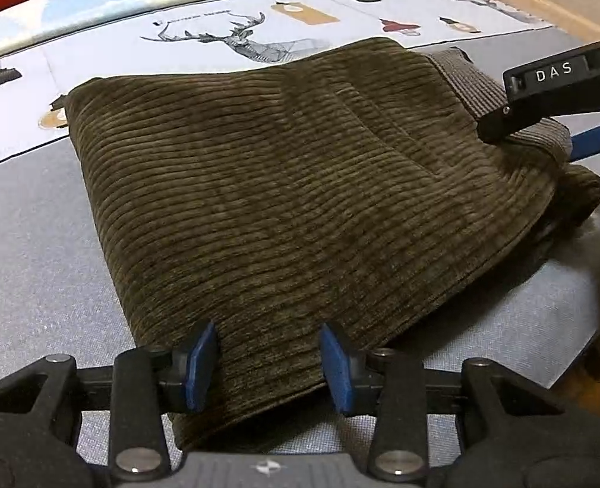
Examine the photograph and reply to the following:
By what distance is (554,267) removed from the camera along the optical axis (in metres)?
0.275

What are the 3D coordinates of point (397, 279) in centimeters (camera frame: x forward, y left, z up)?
(19.8, -4.4, -1.6)

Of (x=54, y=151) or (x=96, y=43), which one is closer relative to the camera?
(x=54, y=151)

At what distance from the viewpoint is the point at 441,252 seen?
0.210 meters

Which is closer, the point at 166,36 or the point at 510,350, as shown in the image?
the point at 510,350

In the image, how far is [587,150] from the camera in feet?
0.864

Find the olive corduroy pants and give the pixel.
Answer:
[284, 183]

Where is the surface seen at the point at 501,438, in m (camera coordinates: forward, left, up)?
(0.064, -0.034, -0.033)

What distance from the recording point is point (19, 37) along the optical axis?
0.545 meters

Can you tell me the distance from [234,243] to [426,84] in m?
0.213

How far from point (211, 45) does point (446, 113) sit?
13.38 inches

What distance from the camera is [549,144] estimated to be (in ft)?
0.852

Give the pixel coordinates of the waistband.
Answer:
[469,82]

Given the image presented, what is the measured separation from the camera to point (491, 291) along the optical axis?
0.838 ft

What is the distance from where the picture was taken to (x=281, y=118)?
0.899ft

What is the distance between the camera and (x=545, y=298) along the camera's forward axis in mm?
255

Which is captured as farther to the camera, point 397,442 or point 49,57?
point 49,57

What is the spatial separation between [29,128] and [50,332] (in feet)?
0.835

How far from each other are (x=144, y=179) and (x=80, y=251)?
86 millimetres
